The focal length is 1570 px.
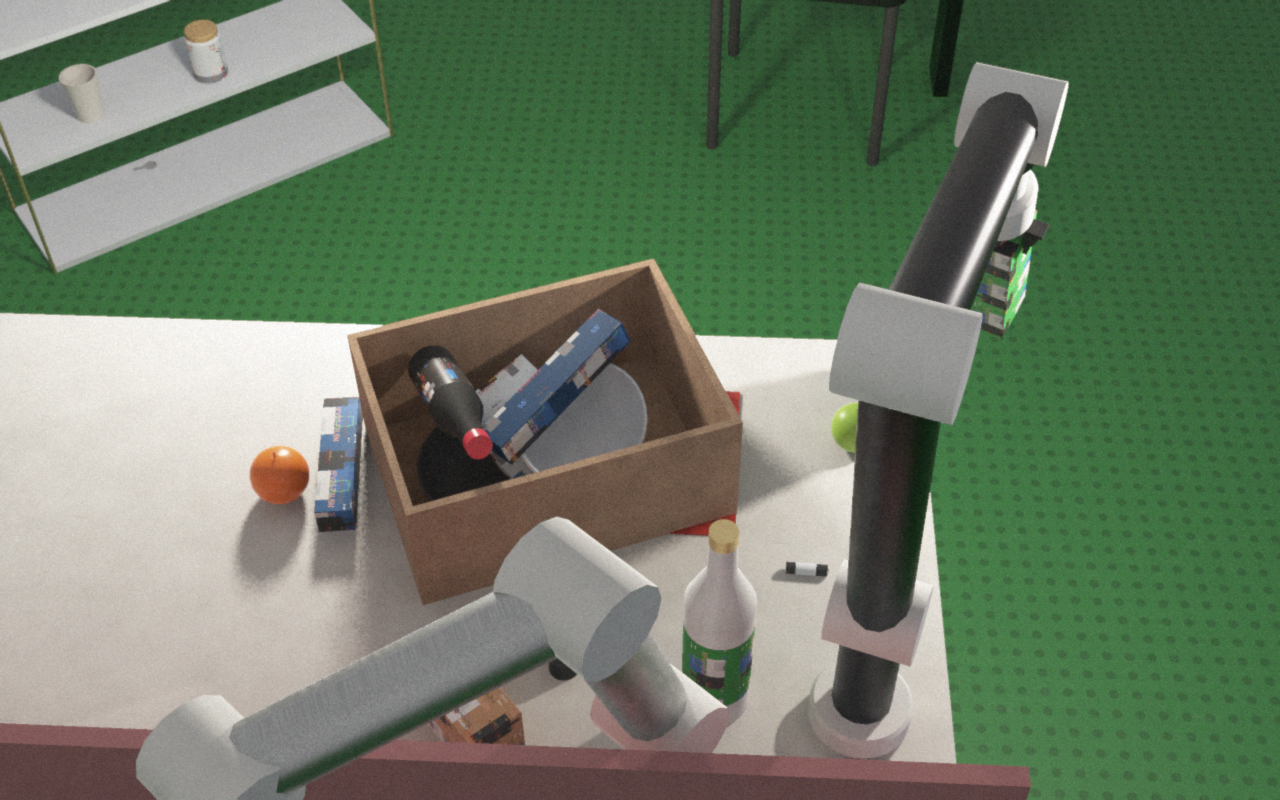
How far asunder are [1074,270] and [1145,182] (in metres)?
0.371

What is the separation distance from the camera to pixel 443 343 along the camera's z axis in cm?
197.4

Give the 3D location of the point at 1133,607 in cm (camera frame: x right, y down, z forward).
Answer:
(88.8, 37.3, 282.6)

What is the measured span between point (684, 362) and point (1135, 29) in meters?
2.587

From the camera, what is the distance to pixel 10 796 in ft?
4.884

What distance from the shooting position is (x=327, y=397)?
2.081 m

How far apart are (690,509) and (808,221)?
5.768 ft

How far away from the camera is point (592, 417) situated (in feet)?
6.293

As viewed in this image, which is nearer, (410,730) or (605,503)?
(410,730)

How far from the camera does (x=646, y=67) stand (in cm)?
394.9

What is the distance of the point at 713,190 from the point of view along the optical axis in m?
3.622

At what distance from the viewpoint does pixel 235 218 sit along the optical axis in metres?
3.564

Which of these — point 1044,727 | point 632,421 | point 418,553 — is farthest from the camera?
point 1044,727

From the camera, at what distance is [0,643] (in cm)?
182.0

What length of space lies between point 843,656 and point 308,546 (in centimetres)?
68.0

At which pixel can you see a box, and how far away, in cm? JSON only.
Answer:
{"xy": [339, 465], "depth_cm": 195.0}

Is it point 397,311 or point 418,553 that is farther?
point 397,311

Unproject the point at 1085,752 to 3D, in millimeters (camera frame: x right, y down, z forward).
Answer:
(745, 589, 2627)
